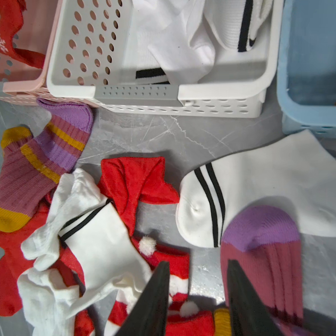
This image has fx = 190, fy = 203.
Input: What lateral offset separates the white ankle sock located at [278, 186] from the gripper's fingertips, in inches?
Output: right 3.2 inches
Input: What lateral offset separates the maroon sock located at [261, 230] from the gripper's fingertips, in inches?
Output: right 2.4 inches
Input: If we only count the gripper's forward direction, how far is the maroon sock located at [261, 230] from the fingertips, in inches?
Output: 2.5 inches
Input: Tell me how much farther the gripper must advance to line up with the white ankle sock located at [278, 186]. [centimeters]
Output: 9.3 centimeters
